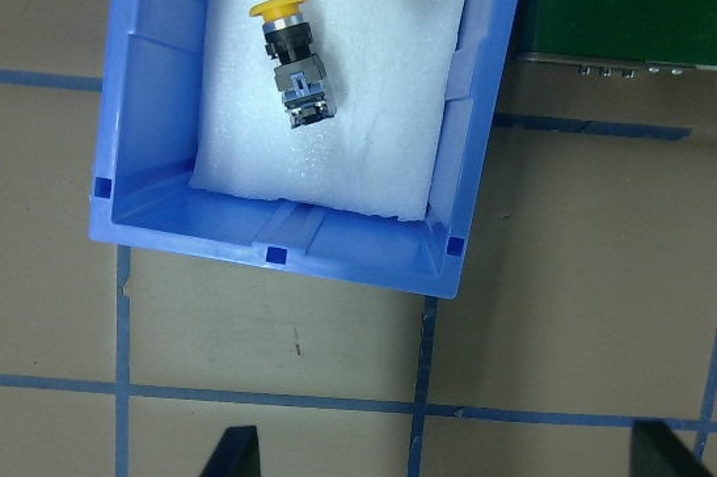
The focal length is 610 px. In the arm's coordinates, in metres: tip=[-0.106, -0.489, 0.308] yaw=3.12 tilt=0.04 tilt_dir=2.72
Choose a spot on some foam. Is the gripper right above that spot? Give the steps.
Foam: at (384, 28)
Spot straight below the gripper: (404, 285)
Gap right in the picture ≈ -0.005 m
Gap up in the picture ≈ 0.153 m
Picture right, in the arm's axes = (cos(yaw), sin(yaw)) = (cos(3.12), sin(3.12)) = (-1.000, 0.022)
Picture up, in the arm's axes = (-sin(yaw), cos(yaw)) = (-0.022, -1.000)
Move = gap right × picture right + gap up × picture up = -0.005 × (-1.000, 0.022) + 0.153 × (-0.022, -1.000) = (0.002, -0.153) m
Goal = tip + move = (-0.106, -0.489) + (0.002, -0.153) = (-0.104, -0.642) m
Length of the move = √(0.002² + (-0.153)²) = 0.153 m
Lined up (within 0.02 m)? 0.153 ≥ 0.02, so no
